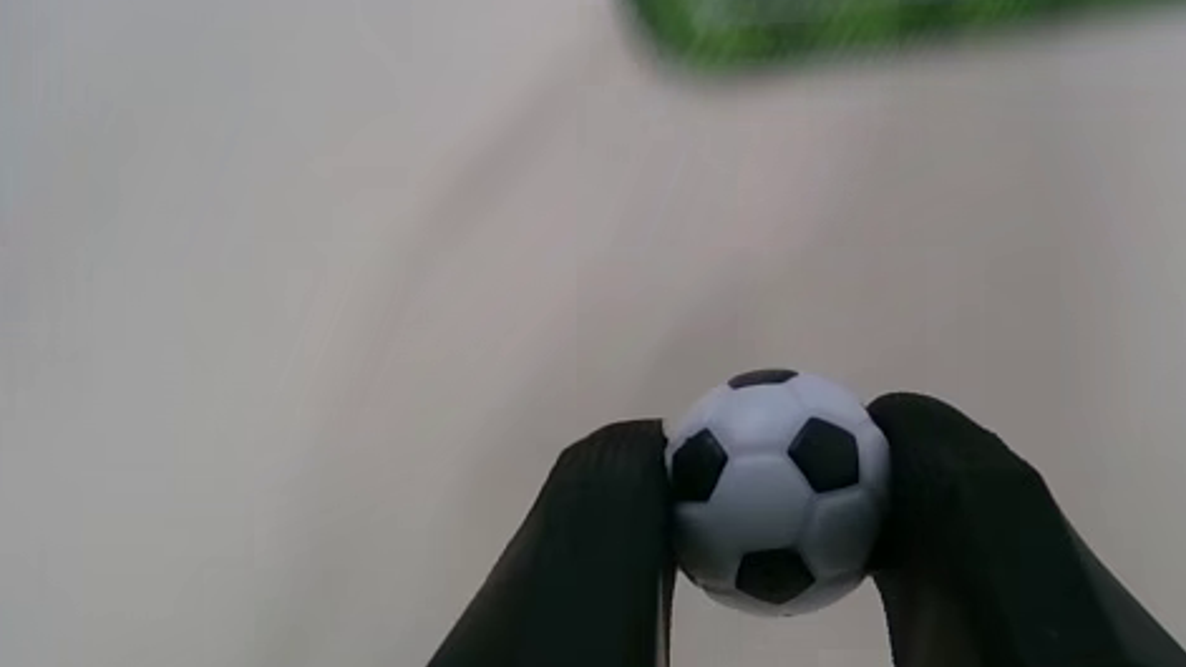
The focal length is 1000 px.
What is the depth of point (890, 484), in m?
0.089
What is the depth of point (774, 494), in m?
0.085
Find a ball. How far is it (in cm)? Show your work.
Pixel: (781, 487)
Opposite edges: (768, 373), (795, 613)
Apparent size = √((795 − 768)² + (613 − 373)²) = 242 px
Actual size ≈ 2.2 cm
Distance from the camera = focal length × actual size / apparent size = 1000 × 2.2 / 242 = 9.1 cm
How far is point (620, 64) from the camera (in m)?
0.164
